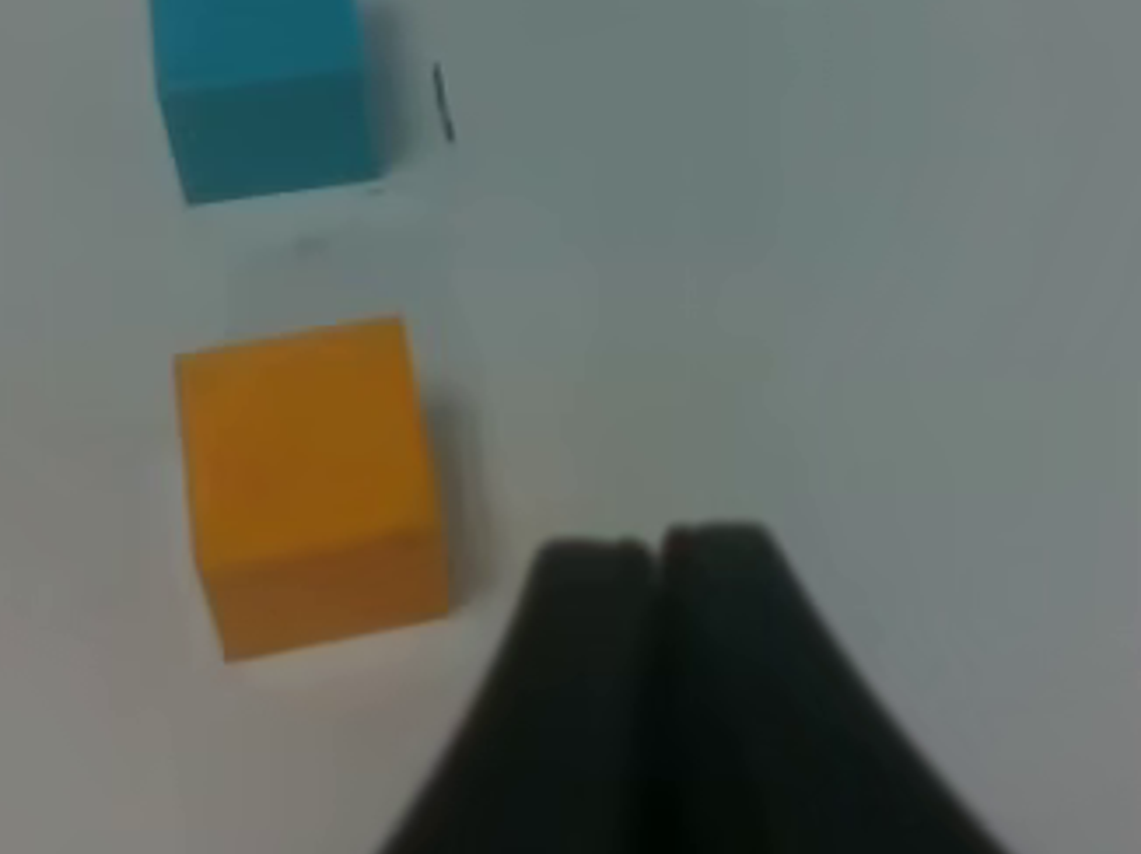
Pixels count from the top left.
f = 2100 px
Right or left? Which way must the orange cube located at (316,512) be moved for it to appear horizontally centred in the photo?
right
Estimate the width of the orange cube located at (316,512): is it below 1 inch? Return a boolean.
false
